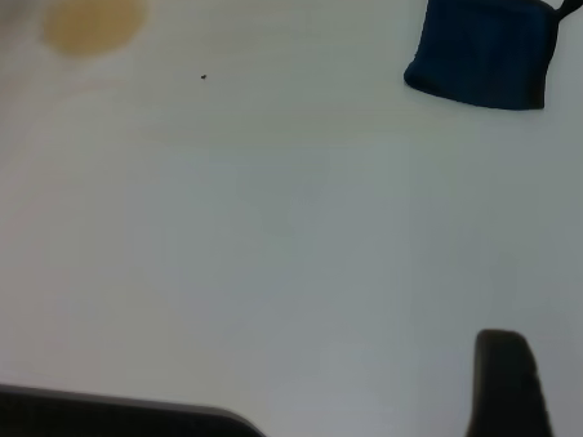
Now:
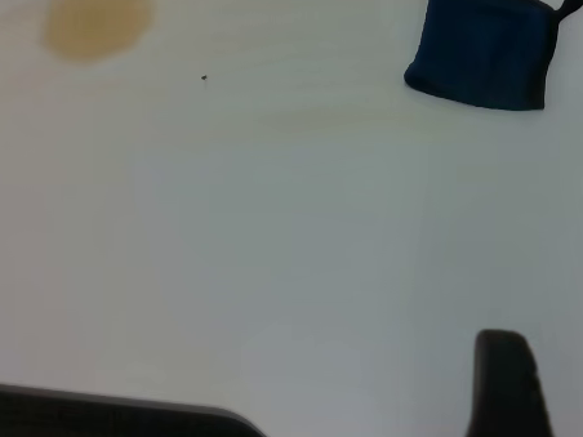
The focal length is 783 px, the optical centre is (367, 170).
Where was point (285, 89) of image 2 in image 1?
[284, 89]
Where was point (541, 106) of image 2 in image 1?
[541, 105]
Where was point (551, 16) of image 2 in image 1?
[551, 15]
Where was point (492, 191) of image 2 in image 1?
[492, 191]
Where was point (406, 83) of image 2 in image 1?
[406, 82]
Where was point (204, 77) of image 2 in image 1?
[201, 78]
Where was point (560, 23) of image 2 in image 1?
[560, 23]
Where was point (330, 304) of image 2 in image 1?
[330, 305]
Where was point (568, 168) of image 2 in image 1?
[568, 167]
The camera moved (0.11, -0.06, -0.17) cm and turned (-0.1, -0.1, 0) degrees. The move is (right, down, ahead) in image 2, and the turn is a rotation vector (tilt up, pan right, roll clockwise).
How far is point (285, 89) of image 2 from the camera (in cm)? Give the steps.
Match in image 1: (284, 89)
Lens distortion: small
Without the rotation = (284, 89) rotated by (0.1, 0.1, 0) degrees = (285, 88)
Shift in y = 88 - 89 = -1 px, too small to triangulate
Depth ≈ 60.0 cm
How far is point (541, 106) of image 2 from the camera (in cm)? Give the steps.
Match in image 1: (541, 105)
Lens distortion: small
Without the rotation = (541, 105) rotated by (0.1, 0.1, 0) degrees = (542, 104)
Shift in y = 104 - 106 = -2 px, too small to triangulate
Depth ≈ 58.9 cm
